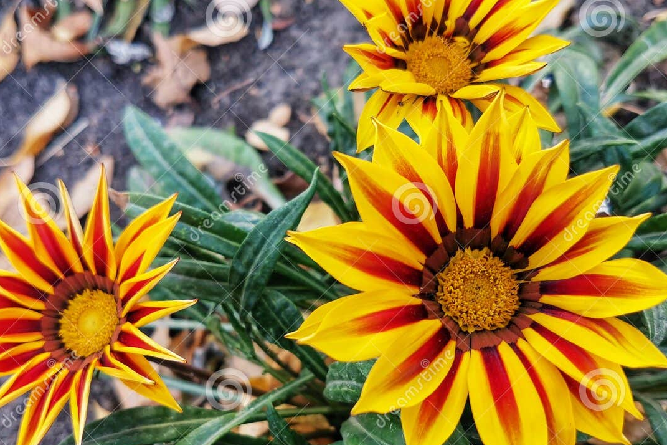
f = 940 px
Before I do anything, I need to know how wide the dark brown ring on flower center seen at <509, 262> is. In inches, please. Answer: 1 in
